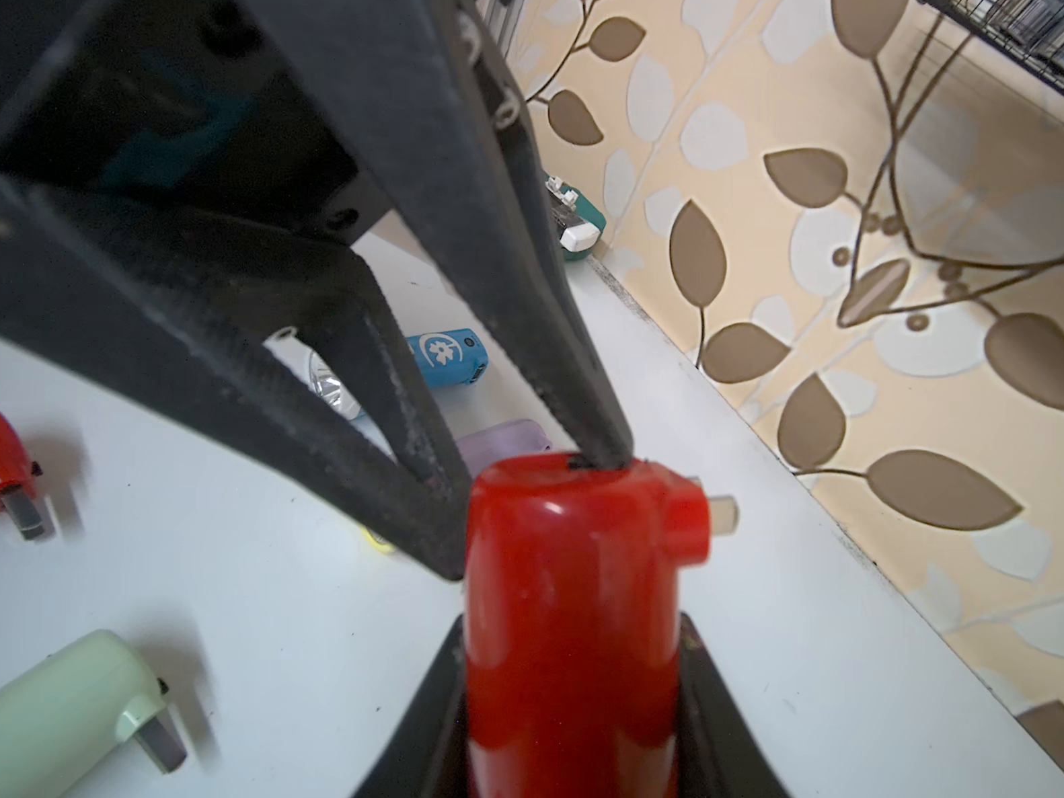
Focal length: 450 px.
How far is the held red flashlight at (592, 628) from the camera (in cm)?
7.1
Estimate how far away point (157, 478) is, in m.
0.219
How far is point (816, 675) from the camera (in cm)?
33.1
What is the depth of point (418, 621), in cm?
23.2
